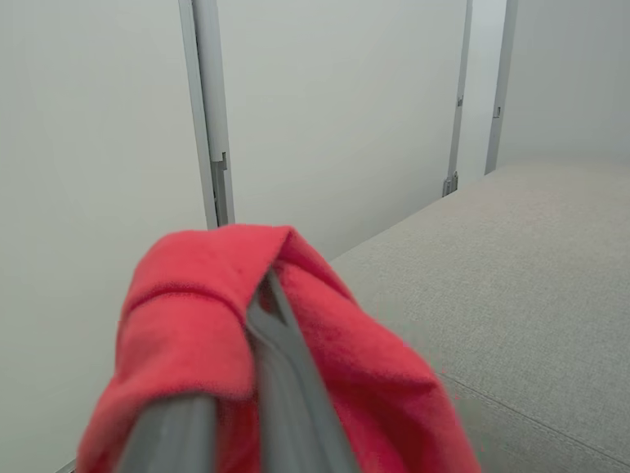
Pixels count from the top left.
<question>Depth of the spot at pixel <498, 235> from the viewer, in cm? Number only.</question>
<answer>68.5</answer>
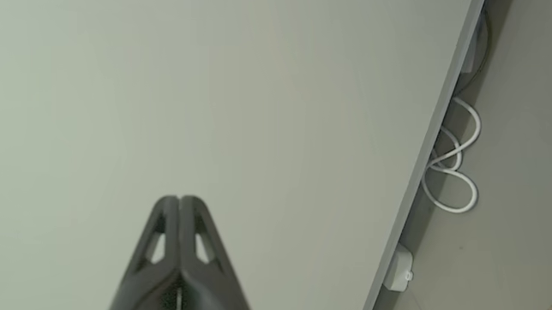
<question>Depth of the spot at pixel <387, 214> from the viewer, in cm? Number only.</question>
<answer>88.0</answer>
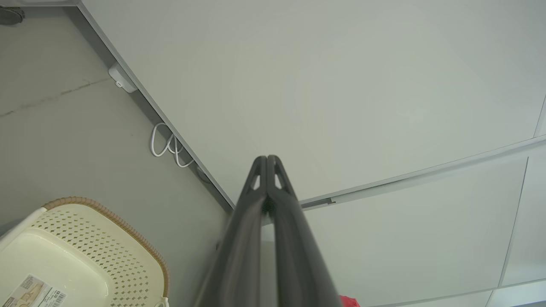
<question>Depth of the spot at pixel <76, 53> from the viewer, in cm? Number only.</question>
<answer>56.7</answer>
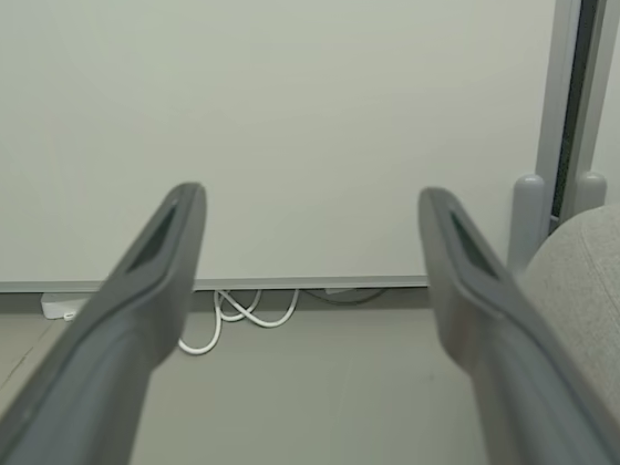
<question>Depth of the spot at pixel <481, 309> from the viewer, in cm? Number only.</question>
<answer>7.8</answer>
